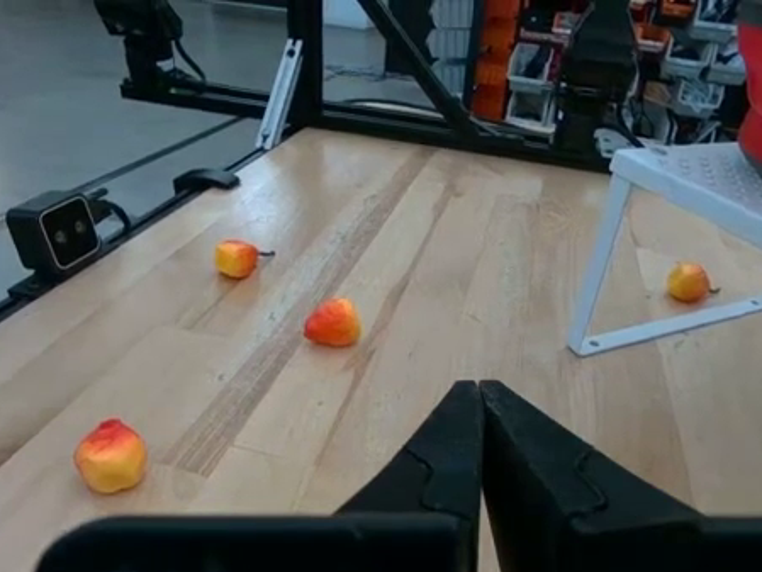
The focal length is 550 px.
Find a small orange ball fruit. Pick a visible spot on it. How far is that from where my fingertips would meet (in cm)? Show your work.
Where the fingertips would meet: at (474, 404), depth ≈ 10.9 cm
Small orange ball fruit: at (335, 328), depth ≈ 34.7 cm
Forward = object depth − fingertip depth = 34.7 − 10.9 = 23.8 cm
Right of the fingertips ≈ -6.5 cm
Down from the fingertips ≈ -0.7 cm
Straight-line distance = √(forward² + right² + down²) = √(23.8² + (-6.5)² + (-0.7)²) = 24.7 cm
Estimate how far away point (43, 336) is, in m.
0.335
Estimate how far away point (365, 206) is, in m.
0.547
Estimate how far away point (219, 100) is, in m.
0.776
